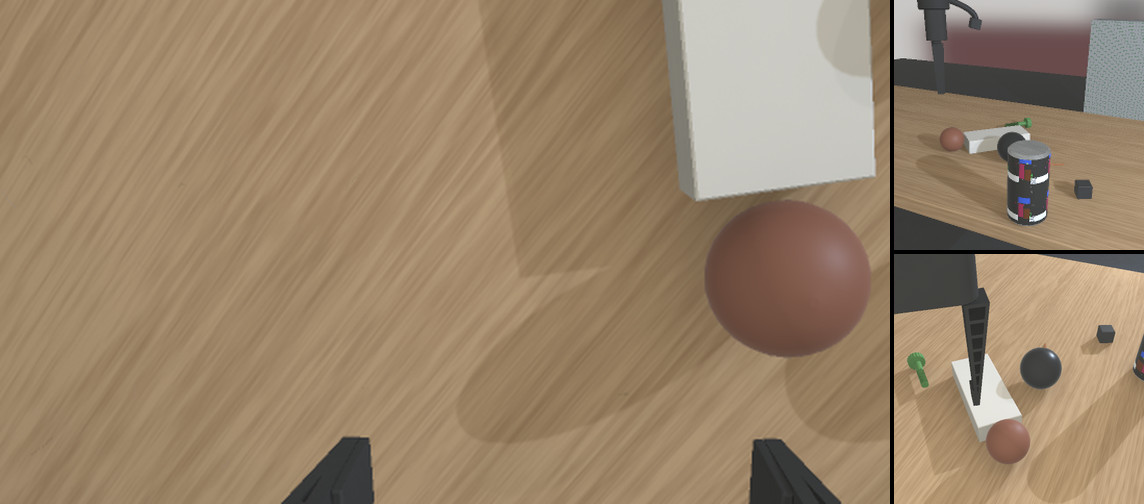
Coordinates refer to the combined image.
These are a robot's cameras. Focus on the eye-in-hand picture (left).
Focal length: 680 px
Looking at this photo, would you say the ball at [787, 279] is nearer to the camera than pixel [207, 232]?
Yep
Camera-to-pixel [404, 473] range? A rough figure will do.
30 centimeters
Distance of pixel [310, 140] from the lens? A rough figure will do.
27 centimeters
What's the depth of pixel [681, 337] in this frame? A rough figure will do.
27 centimeters
